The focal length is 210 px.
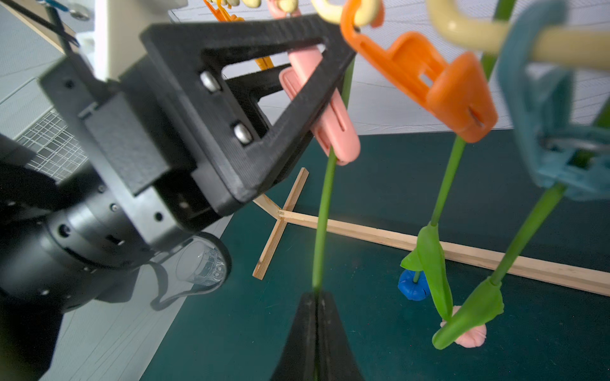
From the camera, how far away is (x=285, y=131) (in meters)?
0.084

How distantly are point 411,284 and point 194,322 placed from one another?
48.5 cm

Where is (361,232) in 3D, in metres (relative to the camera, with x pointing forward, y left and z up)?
(0.384, -0.093, -0.078)

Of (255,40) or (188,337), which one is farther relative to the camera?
(188,337)

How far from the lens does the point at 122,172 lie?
0.079m

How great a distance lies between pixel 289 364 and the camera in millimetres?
61

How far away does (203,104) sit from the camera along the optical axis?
0.078 m

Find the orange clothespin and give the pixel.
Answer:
[429,78]

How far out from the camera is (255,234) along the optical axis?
561 mm

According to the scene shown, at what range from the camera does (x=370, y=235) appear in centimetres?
37.9

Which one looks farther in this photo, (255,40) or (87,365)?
(87,365)

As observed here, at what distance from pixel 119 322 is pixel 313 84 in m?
0.691

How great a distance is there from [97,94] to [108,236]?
0.219 ft

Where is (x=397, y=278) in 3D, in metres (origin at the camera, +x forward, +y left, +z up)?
(0.352, -0.144, -0.142)

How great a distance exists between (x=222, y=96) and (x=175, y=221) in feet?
0.157

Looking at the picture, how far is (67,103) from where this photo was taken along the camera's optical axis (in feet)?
0.253

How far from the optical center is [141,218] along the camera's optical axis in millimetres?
80

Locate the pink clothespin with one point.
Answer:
(333,132)

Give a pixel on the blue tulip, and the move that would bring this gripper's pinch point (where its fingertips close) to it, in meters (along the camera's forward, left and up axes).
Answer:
(412, 289), offset (0.229, -0.156, -0.096)

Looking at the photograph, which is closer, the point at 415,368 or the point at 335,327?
the point at 335,327
